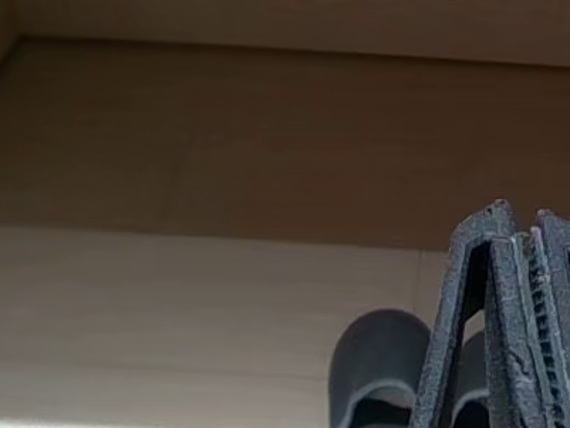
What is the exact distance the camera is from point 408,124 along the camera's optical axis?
1211mm

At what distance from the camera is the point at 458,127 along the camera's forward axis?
1.20 meters

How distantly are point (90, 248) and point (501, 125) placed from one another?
1.742ft

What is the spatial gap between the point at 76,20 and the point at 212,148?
0.34 meters

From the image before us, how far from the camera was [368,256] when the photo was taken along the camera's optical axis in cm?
103.9

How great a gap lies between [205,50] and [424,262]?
52.7cm

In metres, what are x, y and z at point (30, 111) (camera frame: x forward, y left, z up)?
(1.298, 0.324, 0.133)

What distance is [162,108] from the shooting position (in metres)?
1.28

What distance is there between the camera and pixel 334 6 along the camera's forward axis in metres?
1.29

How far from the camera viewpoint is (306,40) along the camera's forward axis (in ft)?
4.39

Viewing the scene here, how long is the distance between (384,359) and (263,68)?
60.2 centimetres

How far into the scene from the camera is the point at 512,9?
1237 mm

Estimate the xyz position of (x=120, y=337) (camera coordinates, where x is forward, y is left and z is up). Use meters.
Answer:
(0.988, 0.164, -0.128)

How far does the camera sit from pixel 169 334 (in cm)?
98.4

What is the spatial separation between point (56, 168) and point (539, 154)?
60.0cm

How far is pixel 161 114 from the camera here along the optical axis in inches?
50.01

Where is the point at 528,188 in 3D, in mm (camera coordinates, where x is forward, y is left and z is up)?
(1078, -293, 32)

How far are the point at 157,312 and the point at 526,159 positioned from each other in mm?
486
